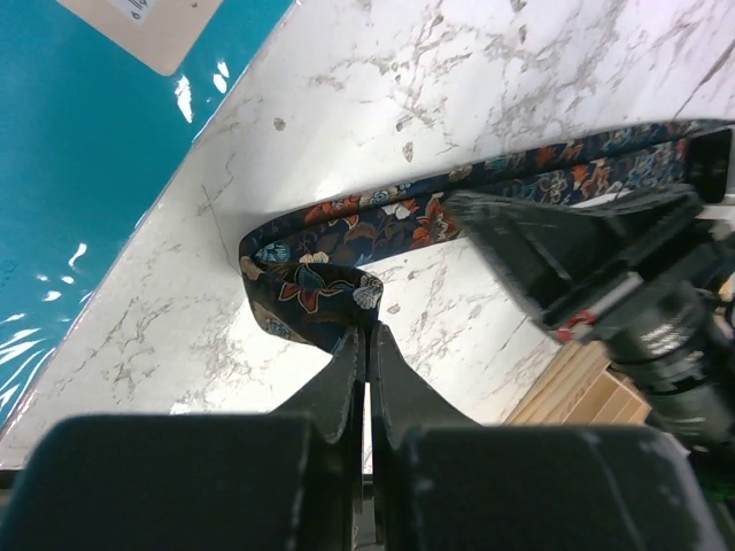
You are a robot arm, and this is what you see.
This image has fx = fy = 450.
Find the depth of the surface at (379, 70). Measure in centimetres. 20.0
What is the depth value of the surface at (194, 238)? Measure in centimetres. 18.8
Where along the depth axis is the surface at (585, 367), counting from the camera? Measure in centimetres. 48.9
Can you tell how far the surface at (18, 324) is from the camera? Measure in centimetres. 12.7
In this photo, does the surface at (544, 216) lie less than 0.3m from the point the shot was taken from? yes
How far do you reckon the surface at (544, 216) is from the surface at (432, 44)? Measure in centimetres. 10.5
